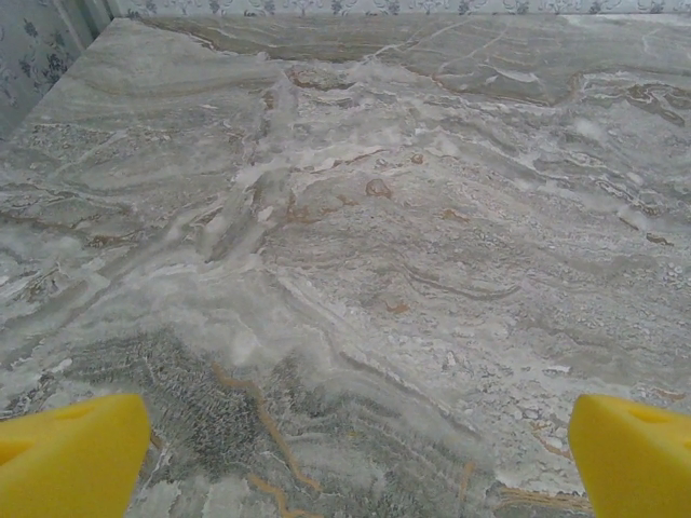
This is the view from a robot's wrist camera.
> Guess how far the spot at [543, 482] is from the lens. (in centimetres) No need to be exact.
approx. 14 cm
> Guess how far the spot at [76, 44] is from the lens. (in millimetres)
approx. 376 mm
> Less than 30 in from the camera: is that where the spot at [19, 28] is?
yes
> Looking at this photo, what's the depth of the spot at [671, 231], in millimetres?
approx. 206 mm
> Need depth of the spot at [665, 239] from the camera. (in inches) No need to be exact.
approx. 8 in
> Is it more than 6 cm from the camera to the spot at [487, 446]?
yes
